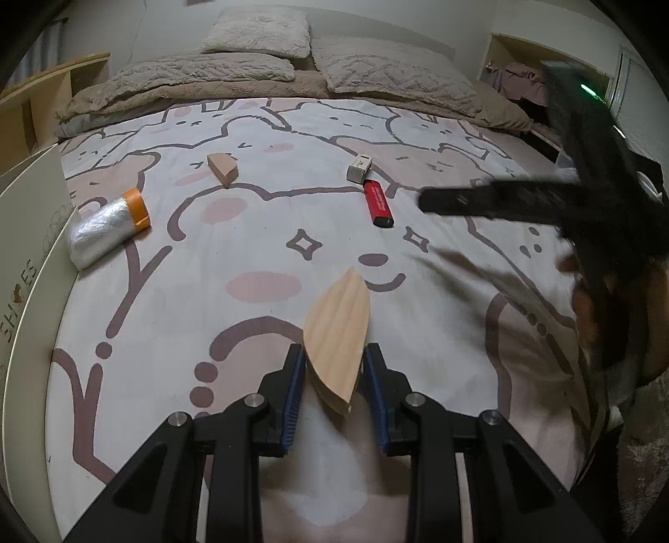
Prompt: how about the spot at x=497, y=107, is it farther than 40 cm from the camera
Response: Yes

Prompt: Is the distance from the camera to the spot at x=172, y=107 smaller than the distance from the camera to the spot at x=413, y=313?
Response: No

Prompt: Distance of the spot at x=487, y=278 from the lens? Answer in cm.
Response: 20.1 cm

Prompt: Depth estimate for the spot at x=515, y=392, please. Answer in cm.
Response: 13.0 cm

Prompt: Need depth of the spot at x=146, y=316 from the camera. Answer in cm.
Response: 13.7 cm

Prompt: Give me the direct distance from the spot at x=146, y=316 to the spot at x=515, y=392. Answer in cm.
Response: 25.2 cm

